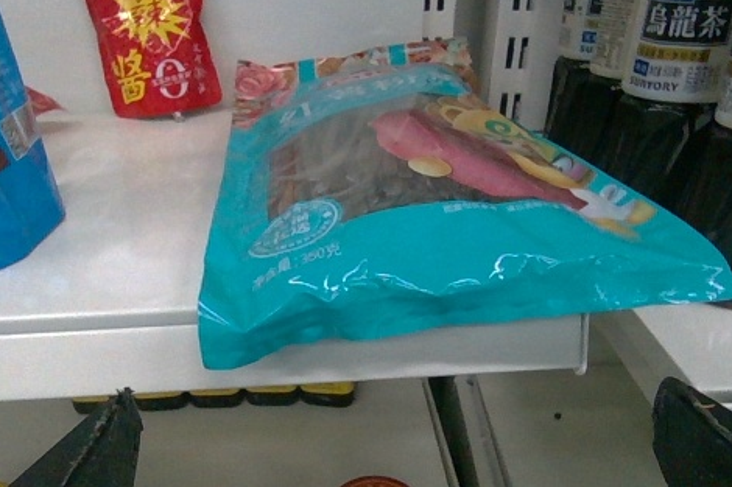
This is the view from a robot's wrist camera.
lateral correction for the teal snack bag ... right by 4cm
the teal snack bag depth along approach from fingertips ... 16cm
